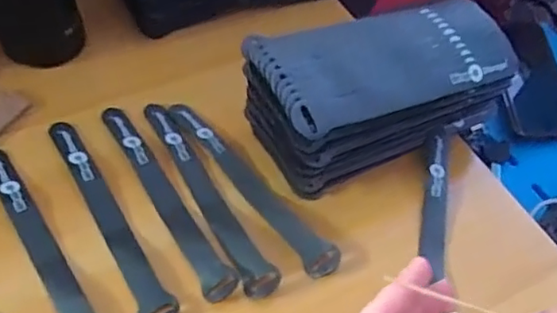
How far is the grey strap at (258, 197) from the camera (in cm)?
46.5
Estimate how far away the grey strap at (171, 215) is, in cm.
45.1
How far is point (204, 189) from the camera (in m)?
0.45
